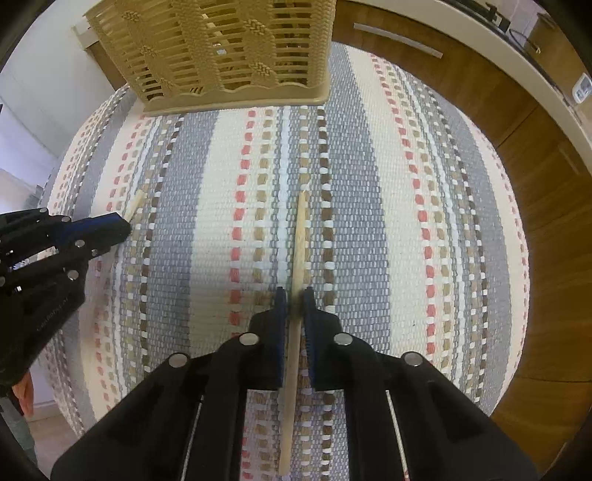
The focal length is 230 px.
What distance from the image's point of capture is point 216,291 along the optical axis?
131 mm

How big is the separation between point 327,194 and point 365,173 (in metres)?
0.033

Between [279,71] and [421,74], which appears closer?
[279,71]

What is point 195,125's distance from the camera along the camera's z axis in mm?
165

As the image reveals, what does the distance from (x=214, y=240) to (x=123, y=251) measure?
0.262 ft

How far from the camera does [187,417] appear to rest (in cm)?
4.5

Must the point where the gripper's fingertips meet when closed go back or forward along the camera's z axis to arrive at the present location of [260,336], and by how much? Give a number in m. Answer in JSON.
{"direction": "back", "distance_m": 0.051}

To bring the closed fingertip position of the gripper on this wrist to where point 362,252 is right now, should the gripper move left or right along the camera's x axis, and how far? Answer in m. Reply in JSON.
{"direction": "right", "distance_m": 0.040}

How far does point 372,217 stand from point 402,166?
0.052 meters

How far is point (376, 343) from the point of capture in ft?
0.398

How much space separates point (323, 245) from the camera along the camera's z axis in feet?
0.448

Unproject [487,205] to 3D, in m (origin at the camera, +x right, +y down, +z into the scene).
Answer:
(0.166, -0.031, 0.143)

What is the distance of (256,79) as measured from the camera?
14.1 centimetres

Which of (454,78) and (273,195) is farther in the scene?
(454,78)

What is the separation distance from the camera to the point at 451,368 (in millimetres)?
113

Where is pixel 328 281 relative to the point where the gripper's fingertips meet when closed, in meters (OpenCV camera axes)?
(0.018, -0.013, 0.002)

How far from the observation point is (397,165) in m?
0.151

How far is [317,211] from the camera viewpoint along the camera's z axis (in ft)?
0.466

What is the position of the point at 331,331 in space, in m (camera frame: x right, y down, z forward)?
(0.014, 0.035, 0.082)

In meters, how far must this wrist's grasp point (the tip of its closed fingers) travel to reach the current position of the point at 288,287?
0.011

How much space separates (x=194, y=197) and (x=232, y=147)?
4.7 centimetres

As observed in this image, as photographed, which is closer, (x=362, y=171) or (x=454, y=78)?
(x=362, y=171)

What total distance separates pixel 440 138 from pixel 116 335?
31.4cm

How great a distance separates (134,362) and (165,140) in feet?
0.595

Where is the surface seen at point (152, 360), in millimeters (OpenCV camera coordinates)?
(-98, 82, 118)
